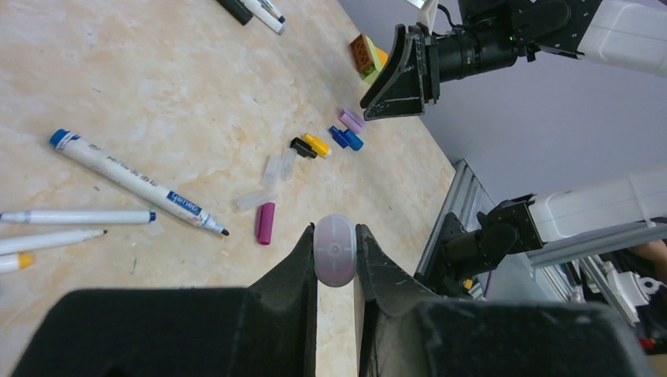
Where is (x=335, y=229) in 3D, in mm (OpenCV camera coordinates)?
(-1, 14, 115)

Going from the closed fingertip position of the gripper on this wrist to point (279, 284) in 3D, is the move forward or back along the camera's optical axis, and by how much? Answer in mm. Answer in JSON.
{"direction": "back", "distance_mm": 65}

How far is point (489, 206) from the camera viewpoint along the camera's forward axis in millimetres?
762

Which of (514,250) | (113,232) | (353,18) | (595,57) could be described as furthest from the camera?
(353,18)

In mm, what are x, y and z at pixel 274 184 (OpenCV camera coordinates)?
(-67, -5, 351)

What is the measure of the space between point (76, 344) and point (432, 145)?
703 millimetres

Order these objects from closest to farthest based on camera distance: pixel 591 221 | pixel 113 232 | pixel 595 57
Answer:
pixel 113 232 < pixel 595 57 < pixel 591 221

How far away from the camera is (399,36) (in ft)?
1.496

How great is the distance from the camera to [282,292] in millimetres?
78

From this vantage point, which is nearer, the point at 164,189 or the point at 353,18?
the point at 164,189

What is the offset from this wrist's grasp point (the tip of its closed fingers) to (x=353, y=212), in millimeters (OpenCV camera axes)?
(18, 11, 281)

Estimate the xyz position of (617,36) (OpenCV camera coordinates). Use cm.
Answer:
(29.3, -16.1, 35.5)

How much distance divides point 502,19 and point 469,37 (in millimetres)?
42

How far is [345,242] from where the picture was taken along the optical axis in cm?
11.3

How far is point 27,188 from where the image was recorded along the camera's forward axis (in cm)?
21.4

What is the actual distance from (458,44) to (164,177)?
369 mm

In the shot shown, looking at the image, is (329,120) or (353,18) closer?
(329,120)

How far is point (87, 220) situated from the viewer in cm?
22.5

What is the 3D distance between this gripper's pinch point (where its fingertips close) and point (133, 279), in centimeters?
17.3

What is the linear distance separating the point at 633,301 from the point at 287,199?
1404 millimetres

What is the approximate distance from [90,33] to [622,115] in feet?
2.597

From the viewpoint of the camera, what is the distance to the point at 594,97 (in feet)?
2.007

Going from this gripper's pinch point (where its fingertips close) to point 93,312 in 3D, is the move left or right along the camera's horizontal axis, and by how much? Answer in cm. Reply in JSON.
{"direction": "left", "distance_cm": 2.4}

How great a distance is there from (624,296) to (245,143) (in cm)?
143.1

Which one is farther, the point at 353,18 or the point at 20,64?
the point at 353,18

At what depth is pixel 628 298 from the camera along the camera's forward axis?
1.175 metres

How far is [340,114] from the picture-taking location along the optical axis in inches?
19.72
